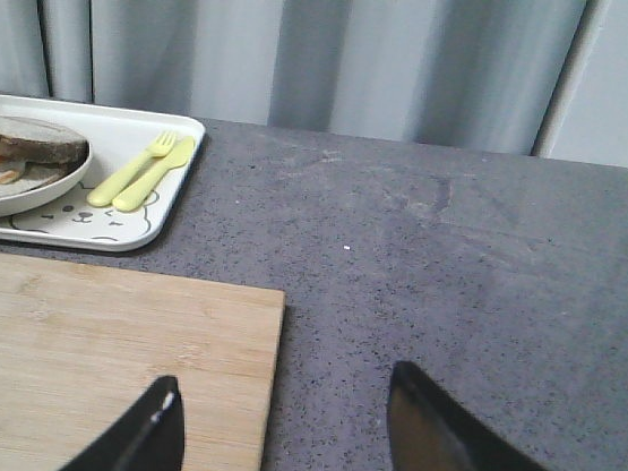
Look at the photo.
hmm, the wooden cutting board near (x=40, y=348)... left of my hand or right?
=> left
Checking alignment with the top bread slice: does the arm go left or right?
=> left
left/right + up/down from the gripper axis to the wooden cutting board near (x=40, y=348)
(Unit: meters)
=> left by 0.148 metres, then down by 0.098 metres
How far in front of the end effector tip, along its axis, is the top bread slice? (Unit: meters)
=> approximately 0.367 metres
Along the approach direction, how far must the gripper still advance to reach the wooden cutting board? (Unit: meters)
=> approximately 0.198 metres
